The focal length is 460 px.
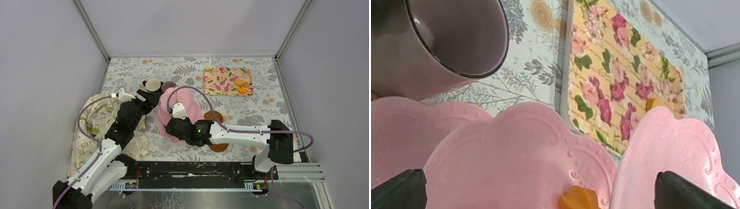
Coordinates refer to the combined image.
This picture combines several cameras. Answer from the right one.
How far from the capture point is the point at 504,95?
450mm

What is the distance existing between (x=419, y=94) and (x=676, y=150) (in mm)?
196

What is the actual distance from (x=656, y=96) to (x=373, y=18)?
0.491 meters

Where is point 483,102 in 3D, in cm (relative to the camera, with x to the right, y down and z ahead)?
(-6.7, -0.1, 42.5)

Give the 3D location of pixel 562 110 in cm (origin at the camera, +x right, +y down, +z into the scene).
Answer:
(0.7, 0.7, 51.4)

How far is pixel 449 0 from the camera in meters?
0.351

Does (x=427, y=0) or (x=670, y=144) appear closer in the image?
(x=670, y=144)

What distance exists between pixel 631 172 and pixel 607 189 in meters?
0.152

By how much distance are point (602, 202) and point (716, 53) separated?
2.452 feet

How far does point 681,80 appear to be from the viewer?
771 millimetres

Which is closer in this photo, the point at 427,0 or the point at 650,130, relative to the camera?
the point at 650,130

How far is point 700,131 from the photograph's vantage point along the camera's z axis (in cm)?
24.1

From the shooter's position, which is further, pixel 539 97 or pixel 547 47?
pixel 547 47

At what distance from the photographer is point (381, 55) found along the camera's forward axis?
0.303 m

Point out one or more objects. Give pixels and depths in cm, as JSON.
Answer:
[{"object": "mauve mug", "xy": [447, 26], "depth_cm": 36.7}]

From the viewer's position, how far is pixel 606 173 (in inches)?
13.00

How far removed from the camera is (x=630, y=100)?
0.639m

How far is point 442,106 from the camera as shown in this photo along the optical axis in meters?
0.360
